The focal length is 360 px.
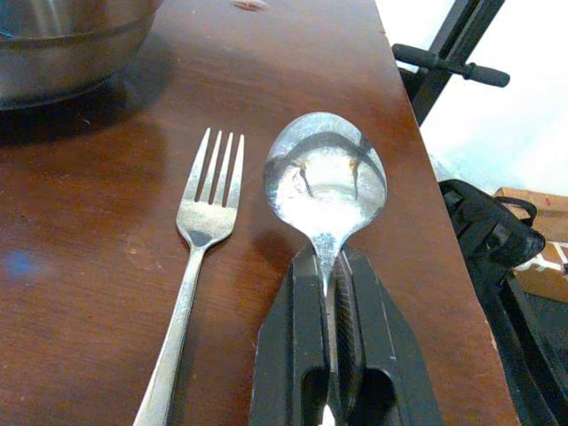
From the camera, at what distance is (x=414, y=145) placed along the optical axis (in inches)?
8.94

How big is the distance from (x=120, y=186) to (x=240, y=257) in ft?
0.191

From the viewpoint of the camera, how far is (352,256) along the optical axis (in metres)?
0.099

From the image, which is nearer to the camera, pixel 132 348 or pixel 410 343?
pixel 410 343

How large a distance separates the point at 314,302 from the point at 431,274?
0.085 metres

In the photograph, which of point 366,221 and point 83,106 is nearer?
point 366,221

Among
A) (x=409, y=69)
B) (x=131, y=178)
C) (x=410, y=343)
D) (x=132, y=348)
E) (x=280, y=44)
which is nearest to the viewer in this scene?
(x=410, y=343)

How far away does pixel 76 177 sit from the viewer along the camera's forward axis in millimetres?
143

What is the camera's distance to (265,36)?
28.9 centimetres

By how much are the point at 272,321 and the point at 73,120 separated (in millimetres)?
145

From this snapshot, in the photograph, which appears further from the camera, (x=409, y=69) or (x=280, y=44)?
(x=409, y=69)

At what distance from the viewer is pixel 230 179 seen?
0.157m

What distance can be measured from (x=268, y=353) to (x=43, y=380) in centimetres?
6.7

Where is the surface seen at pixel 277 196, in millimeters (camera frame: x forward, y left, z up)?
(118, 2, 4)

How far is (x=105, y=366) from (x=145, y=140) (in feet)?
0.336

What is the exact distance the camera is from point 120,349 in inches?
4.04

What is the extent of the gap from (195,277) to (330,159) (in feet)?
0.197

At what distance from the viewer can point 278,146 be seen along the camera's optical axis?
0.128m

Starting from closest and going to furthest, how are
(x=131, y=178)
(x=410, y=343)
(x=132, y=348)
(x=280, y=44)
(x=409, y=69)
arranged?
(x=410, y=343) → (x=132, y=348) → (x=131, y=178) → (x=280, y=44) → (x=409, y=69)

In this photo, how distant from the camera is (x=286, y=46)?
286 mm

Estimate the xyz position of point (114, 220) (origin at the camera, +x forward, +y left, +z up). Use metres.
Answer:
(0.132, 0.062, -0.004)

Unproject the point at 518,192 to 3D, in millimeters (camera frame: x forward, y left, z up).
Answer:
(1010, -664, 48)

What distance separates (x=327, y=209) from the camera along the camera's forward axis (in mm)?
114
